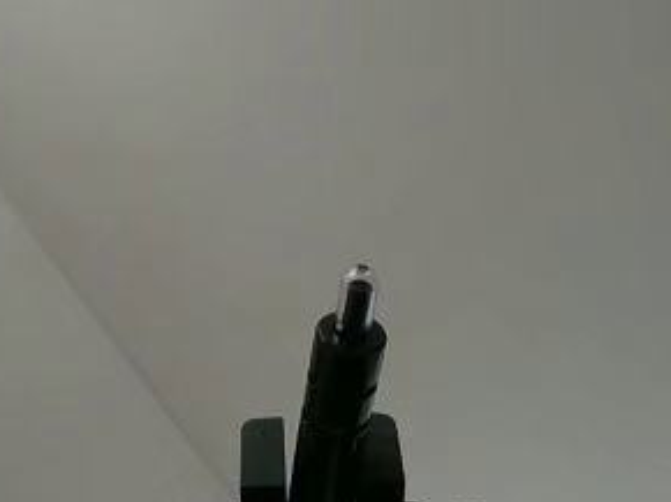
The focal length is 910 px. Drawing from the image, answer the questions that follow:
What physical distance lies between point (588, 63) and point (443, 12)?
7.4 centimetres

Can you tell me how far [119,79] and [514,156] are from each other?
0.989 feet

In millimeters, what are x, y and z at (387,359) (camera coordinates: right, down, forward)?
(35, 74, 636)

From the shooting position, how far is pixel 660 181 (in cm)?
41.5

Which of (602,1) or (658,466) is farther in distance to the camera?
(658,466)

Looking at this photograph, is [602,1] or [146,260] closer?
[602,1]

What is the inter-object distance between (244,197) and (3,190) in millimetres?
317

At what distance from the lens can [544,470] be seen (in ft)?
1.987

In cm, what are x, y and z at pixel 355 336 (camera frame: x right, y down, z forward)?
(0.3, 1.4, 14.9)

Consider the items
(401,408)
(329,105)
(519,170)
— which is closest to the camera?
(519,170)

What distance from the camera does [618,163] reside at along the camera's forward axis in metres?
0.423

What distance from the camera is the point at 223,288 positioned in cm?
71.3

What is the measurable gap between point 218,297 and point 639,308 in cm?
35.6

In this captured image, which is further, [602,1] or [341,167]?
[341,167]

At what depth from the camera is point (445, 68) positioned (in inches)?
17.68

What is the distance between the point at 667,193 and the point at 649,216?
1.7 cm

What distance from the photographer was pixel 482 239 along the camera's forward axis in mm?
509

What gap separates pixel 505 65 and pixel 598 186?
7.3 centimetres

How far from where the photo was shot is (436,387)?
622 millimetres

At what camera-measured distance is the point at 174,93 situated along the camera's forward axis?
0.594 metres

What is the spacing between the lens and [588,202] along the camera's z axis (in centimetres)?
44.7

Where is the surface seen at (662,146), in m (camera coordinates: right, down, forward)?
(0.143, -0.046, 0.403)

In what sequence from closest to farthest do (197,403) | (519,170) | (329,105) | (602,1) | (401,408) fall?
(602,1) < (519,170) < (329,105) < (401,408) < (197,403)
